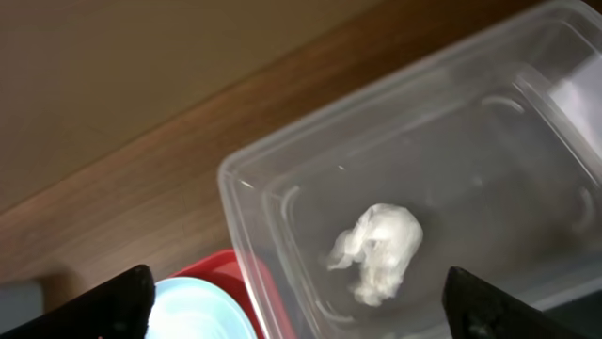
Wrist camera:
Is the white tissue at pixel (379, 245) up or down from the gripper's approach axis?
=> down
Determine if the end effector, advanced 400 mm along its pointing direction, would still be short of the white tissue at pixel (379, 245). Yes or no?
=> no
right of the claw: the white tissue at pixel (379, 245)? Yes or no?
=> yes
